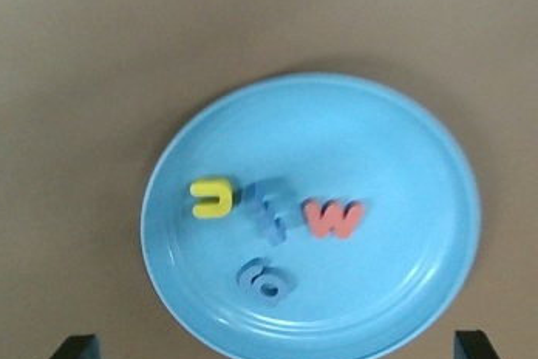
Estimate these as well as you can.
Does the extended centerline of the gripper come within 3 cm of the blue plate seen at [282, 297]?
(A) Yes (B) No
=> B
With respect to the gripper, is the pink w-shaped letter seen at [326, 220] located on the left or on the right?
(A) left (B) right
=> B
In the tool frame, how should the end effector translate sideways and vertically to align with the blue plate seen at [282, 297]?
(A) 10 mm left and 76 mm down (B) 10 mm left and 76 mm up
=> A
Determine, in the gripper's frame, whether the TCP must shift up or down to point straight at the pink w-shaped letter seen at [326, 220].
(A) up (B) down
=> B
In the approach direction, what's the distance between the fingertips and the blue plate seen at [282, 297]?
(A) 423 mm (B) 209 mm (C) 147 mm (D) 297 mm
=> B
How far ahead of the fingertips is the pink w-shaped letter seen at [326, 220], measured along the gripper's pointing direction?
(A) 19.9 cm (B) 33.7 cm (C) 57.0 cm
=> A
